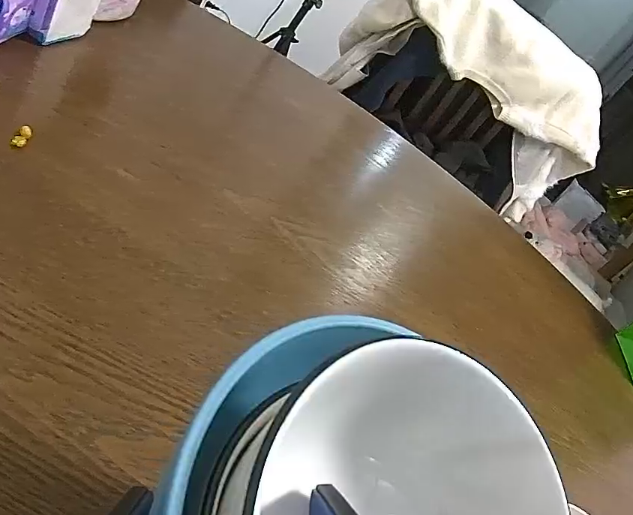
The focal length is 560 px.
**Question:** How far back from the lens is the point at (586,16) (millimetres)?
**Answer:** around 1799 millimetres

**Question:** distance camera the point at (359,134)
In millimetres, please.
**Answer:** around 640 millimetres

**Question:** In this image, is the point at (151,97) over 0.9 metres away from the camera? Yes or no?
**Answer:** no

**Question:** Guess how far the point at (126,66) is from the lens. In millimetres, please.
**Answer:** around 460 millimetres

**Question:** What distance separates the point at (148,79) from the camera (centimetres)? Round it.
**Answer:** around 46 centimetres

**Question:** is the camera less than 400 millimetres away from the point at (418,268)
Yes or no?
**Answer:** no

